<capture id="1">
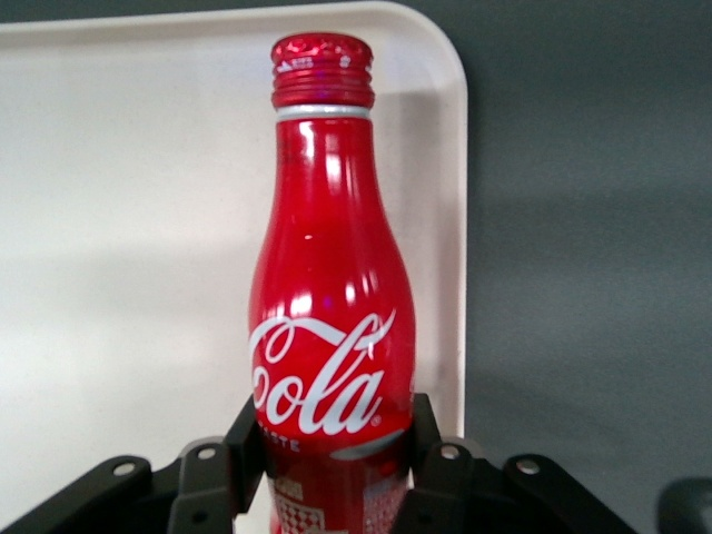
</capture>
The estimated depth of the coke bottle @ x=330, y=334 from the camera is 10.5cm.
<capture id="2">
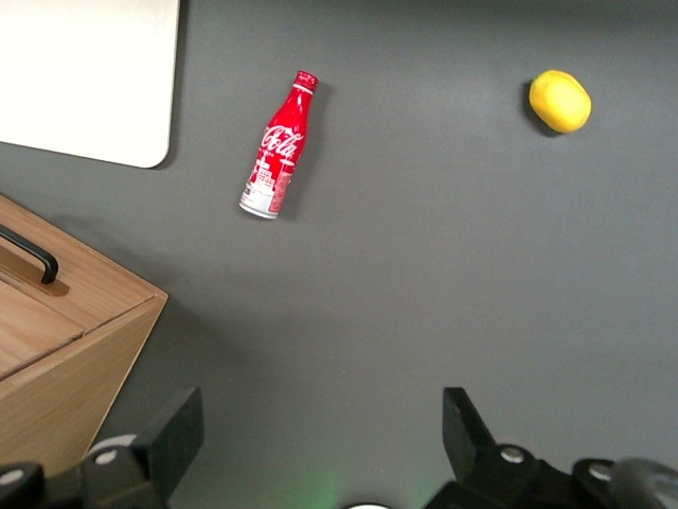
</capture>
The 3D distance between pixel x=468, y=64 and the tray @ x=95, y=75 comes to 49.3cm.
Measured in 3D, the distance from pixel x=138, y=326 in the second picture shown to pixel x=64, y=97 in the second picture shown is 33.0cm.
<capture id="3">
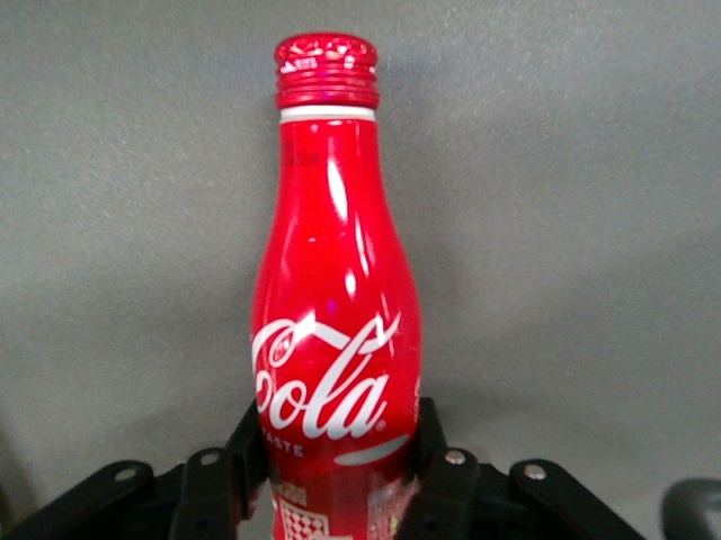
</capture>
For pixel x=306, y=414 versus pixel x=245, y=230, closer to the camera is pixel x=306, y=414.
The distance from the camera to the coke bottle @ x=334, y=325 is 10.4cm.
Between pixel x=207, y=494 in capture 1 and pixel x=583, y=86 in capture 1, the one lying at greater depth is pixel x=583, y=86 in capture 1.
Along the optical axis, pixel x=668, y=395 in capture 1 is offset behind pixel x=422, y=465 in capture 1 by 7.6cm.
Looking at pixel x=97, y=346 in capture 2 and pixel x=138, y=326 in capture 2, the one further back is pixel x=138, y=326 in capture 2.
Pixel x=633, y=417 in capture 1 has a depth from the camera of 18.2cm.
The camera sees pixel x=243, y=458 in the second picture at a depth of 66.1cm.
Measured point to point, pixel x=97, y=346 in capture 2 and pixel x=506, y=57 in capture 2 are 59.6cm apart.
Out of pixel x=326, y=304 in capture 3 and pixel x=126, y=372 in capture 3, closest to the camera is pixel x=326, y=304 in capture 3.
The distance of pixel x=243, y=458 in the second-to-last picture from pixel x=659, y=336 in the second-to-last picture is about 65.5cm.
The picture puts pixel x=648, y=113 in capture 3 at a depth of 14.5cm.
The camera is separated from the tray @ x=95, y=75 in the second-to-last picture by 54.4cm.
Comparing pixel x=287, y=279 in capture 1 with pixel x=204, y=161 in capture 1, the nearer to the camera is pixel x=287, y=279 in capture 1.
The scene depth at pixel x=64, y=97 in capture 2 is 55.3cm.
